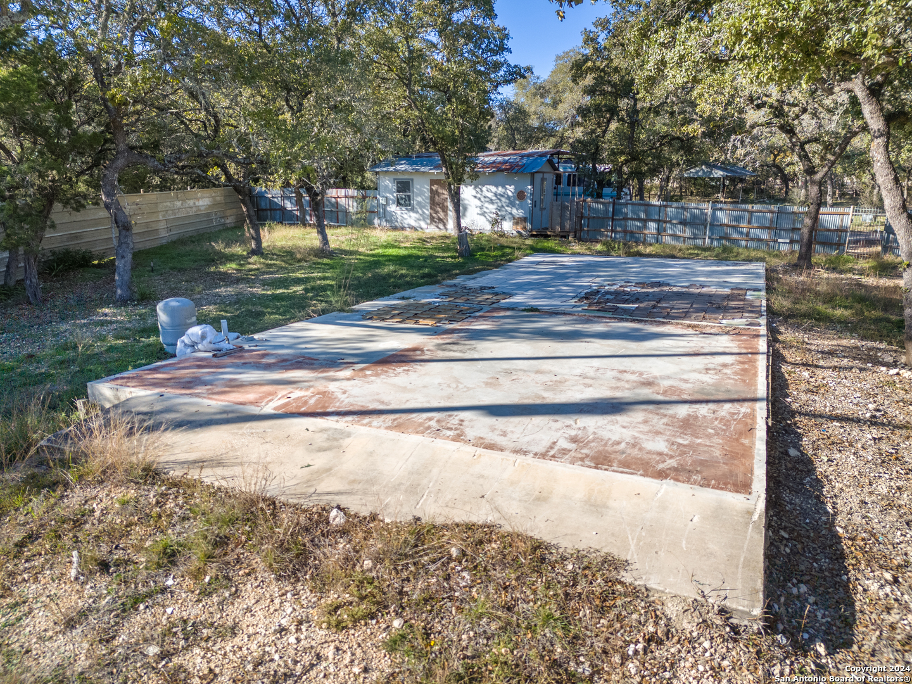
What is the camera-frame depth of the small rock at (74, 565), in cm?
361.7
